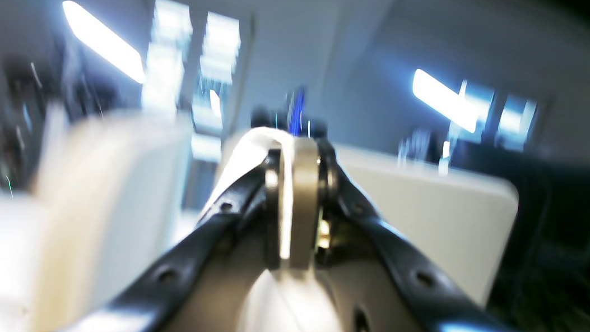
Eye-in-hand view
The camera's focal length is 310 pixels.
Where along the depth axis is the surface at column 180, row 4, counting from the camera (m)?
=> 1.58 meters
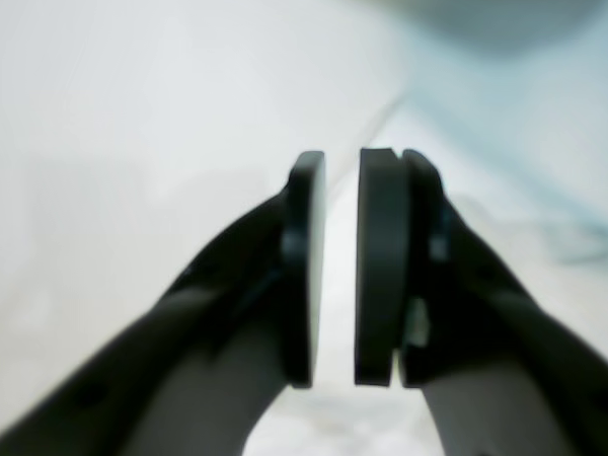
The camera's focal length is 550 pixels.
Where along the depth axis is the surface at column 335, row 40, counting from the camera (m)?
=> 0.21 meters
